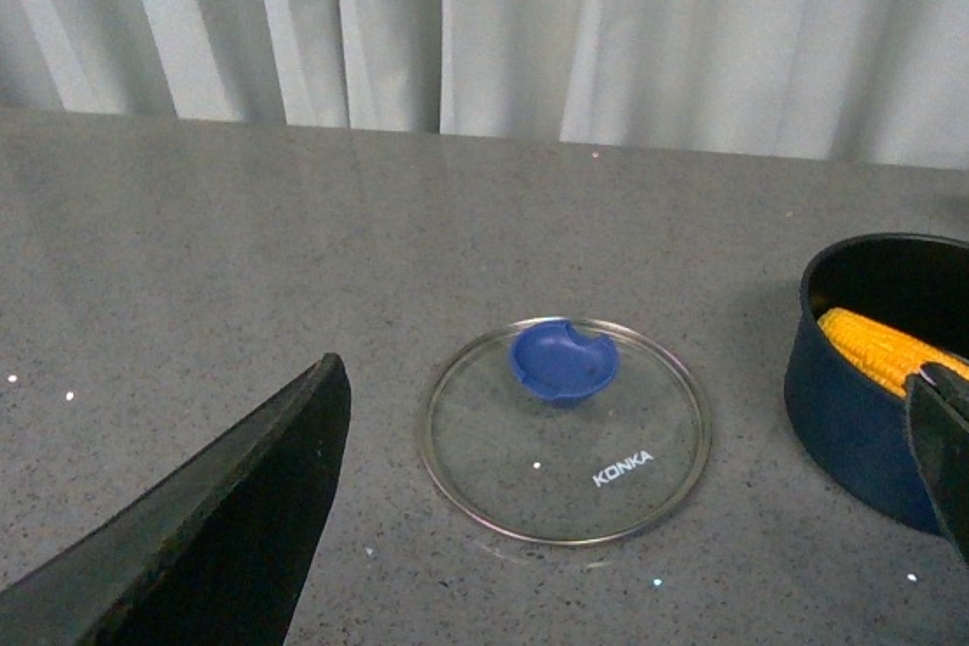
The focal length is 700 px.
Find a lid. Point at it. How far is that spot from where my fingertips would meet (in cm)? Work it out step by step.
Where the fingertips would meet: at (617, 384), depth ≈ 10.2 cm
Lid: at (564, 428), depth ≈ 40.6 cm
Forward = object depth − fingertip depth = 40.6 − 10.2 = 30.4 cm
Right of the fingertips ≈ -0.4 cm
Down from the fingertips ≈ 9.0 cm
Total distance = √(forward² + right² + down²) = √(30.4² + (-0.4)² + 9.0²) = 31.7 cm
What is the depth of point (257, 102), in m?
0.775
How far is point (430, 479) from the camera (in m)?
0.373
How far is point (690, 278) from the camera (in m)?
0.537
